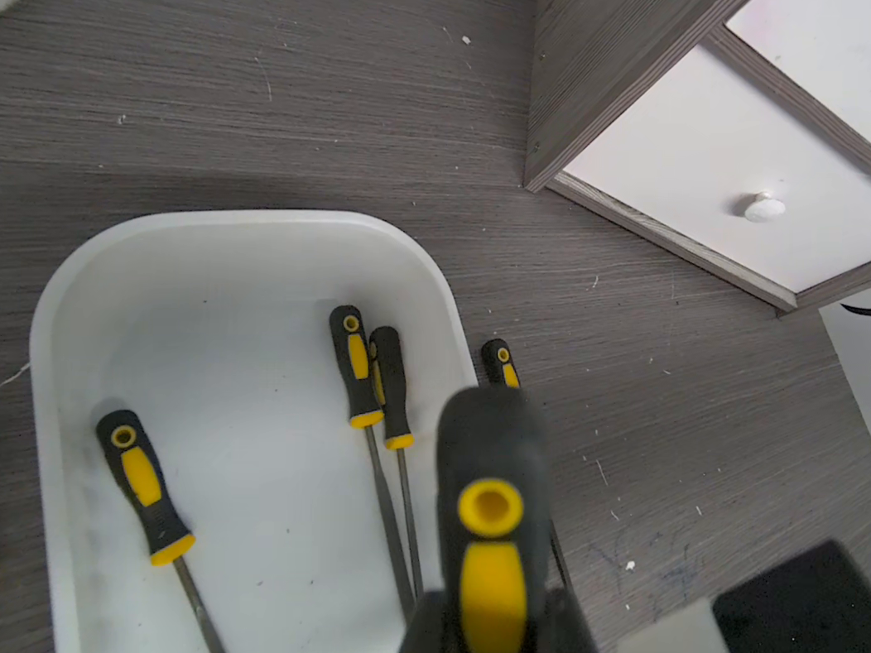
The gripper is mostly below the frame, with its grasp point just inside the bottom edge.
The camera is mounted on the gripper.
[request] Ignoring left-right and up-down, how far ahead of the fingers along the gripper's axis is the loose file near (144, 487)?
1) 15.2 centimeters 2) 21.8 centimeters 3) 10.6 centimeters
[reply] 3)
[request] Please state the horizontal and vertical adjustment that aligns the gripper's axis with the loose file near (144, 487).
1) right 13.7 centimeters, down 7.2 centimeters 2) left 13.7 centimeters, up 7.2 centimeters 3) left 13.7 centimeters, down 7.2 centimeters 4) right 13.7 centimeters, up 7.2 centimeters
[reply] 3)
